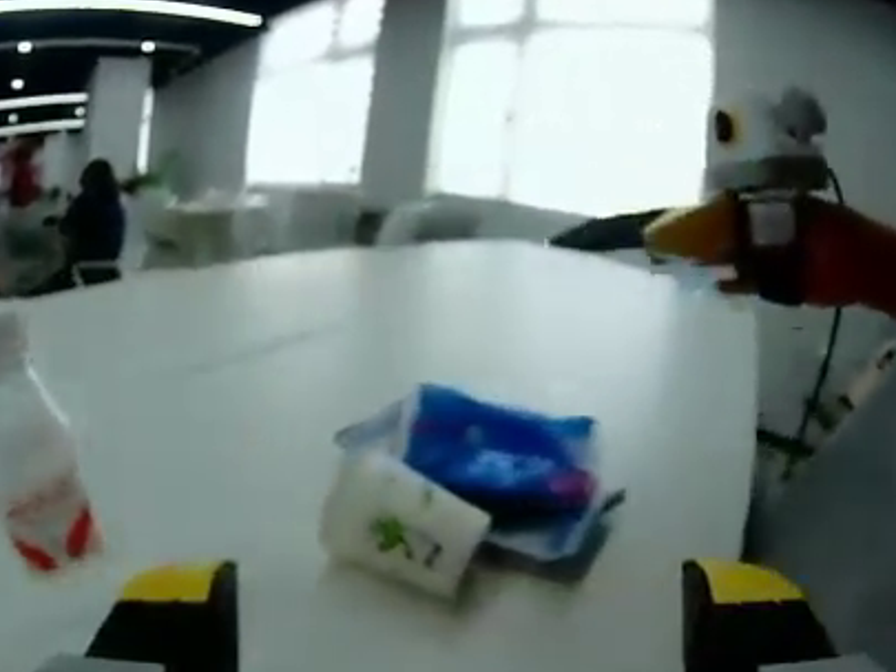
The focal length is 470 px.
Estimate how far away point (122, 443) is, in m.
0.335
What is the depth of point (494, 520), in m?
0.303
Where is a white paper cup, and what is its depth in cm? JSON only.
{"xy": [390, 522], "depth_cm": 23.6}
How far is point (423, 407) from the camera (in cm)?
32.1
